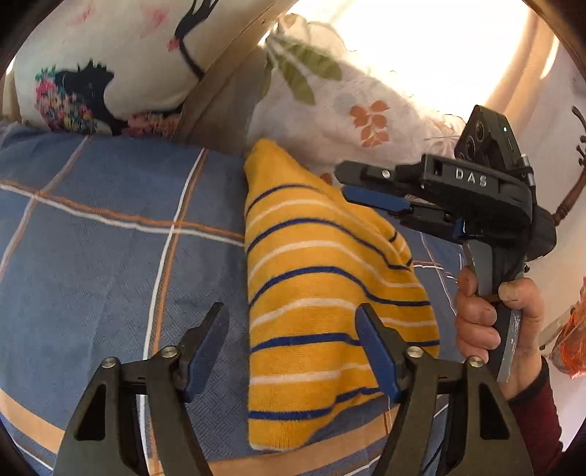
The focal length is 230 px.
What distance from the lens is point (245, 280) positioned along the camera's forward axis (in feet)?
0.643

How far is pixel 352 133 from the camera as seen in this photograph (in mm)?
298

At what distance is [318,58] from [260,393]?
1.109 ft

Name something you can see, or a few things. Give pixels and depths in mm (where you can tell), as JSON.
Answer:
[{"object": "blue checked bedspread", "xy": [110, 256], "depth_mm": 144}, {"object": "yellow knitted garment", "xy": [322, 293]}]

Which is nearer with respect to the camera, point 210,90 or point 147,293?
point 147,293

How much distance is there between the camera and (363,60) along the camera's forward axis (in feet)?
0.797

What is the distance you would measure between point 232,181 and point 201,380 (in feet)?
0.787

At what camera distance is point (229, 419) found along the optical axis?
117 mm

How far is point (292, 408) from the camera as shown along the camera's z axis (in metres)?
0.098

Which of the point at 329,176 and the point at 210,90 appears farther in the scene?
the point at 329,176

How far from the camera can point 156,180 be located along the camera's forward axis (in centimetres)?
21.4

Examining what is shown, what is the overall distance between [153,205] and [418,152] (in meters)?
0.407

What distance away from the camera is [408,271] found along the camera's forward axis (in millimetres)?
223

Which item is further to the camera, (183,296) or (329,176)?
(329,176)

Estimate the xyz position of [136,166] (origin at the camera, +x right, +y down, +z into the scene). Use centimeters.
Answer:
(-18.7, -9.6, 21.2)

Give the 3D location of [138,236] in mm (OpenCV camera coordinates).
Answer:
(-138, -8, 169)

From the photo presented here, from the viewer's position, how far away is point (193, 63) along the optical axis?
6.75 inches

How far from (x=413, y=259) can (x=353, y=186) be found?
26.7 cm
